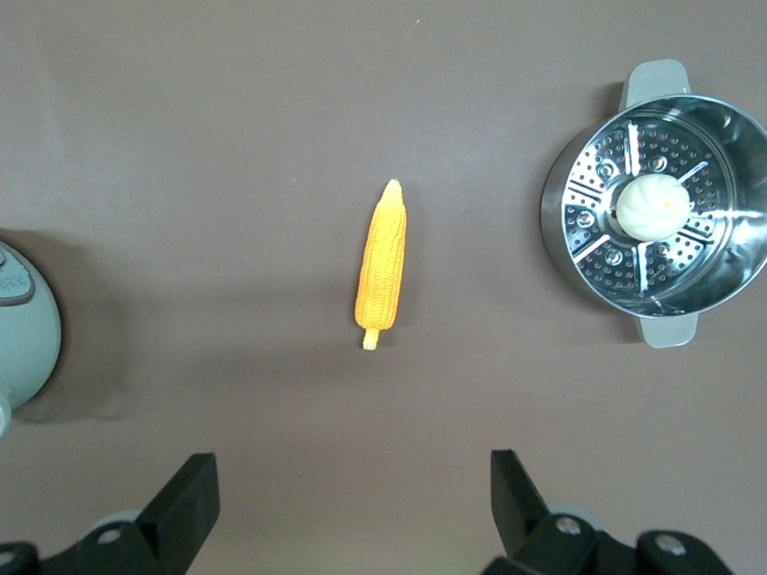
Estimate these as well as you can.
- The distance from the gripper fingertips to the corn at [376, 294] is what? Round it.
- 39cm
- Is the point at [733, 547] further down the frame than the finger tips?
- yes
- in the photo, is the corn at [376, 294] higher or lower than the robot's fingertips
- higher
